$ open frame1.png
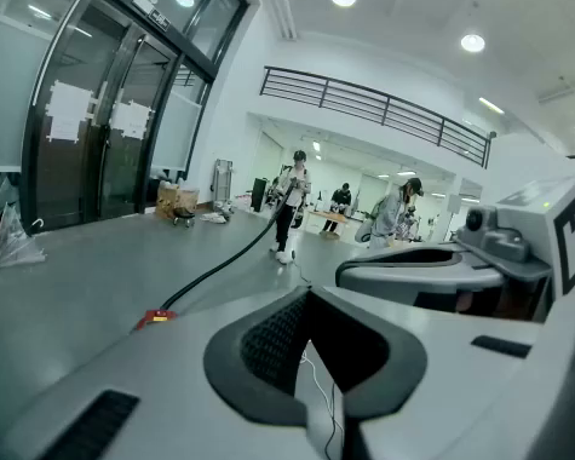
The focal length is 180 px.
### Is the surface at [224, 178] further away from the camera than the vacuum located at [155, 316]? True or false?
true

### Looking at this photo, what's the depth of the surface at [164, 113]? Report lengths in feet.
approx. 7.4 ft

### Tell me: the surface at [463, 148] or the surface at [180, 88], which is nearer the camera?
the surface at [180, 88]

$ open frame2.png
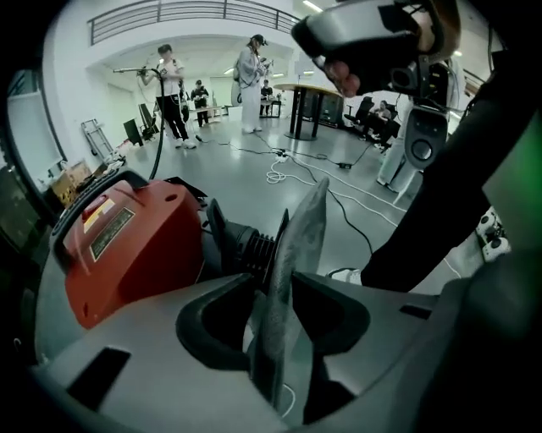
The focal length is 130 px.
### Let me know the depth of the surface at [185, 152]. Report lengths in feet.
approx. 4.7 ft

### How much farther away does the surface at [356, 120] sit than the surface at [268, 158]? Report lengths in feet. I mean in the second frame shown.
approx. 4.2 ft

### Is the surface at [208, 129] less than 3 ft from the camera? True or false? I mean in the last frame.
false

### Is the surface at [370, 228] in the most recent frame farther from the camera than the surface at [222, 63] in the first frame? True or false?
false

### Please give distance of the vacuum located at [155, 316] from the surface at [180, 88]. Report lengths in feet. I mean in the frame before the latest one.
approx. 11.1 ft

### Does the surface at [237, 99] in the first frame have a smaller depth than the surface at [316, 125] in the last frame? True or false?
false

